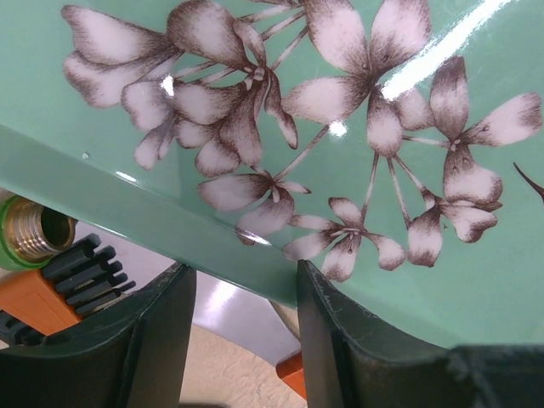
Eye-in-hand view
Seen from the camera, pixel (494,85) lies at a depth of 0.119 meters.
The distance from the camera to pixel (209,361) minus the distance to pixel (163,324) comes out to 0.103 meters.
Of the pair pixel (13,50) and pixel (423,193), the one farther out is pixel (423,193).
Pixel (46,328) is at a depth of 0.146 meters.
The scene depth at pixel (189,195) is 0.137 meters.
